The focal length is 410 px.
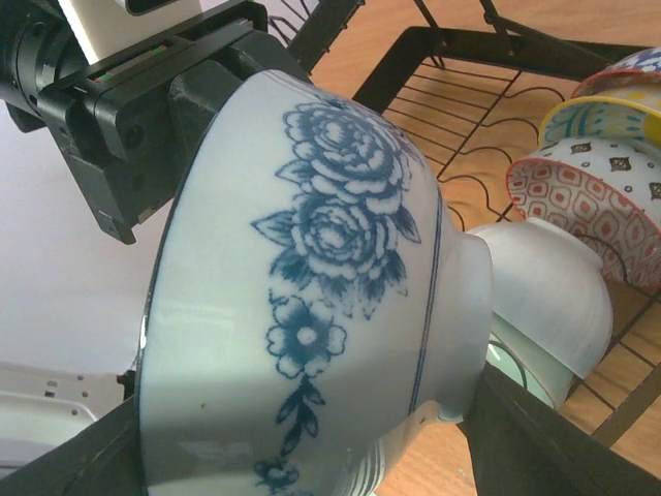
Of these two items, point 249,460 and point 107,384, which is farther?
point 107,384

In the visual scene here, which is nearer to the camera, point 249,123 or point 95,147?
point 249,123

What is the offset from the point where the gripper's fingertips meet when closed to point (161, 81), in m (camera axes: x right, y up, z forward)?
(-0.051, 0.084, 0.027)

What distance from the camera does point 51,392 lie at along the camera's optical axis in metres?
0.368

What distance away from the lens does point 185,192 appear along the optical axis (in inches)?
2.74

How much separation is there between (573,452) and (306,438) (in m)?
0.042

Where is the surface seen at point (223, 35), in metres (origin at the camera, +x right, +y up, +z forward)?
(-0.037, 0.075, 0.145)

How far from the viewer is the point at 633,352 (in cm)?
26.1

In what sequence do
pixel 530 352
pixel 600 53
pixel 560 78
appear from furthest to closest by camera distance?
pixel 560 78
pixel 600 53
pixel 530 352

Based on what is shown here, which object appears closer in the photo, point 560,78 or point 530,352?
point 530,352

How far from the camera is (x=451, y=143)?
17.68 inches

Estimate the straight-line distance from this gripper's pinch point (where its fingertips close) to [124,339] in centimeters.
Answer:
75.4

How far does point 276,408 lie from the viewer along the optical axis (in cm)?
6.7

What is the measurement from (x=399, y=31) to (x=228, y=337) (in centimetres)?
67.0

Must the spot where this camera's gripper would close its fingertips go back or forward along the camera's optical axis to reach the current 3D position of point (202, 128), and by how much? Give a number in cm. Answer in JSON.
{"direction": "forward", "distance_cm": 3.7}

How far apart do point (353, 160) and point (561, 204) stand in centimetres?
29.3

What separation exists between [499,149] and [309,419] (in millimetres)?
371

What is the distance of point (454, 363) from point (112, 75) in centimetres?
12.5

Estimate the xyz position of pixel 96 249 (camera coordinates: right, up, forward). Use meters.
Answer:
(-0.384, -0.008, 0.670)

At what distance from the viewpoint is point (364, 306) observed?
7.1 cm

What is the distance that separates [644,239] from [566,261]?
3.78 inches

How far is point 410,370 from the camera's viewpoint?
0.252ft

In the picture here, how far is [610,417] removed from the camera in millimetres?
214

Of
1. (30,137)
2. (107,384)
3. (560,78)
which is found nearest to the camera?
(560,78)

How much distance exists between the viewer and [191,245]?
67mm

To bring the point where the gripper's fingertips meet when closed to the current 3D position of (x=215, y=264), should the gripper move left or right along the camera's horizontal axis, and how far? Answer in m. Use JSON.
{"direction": "left", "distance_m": 0.019}

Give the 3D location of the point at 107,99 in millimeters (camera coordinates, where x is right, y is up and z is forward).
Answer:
(-63, 42, 116)
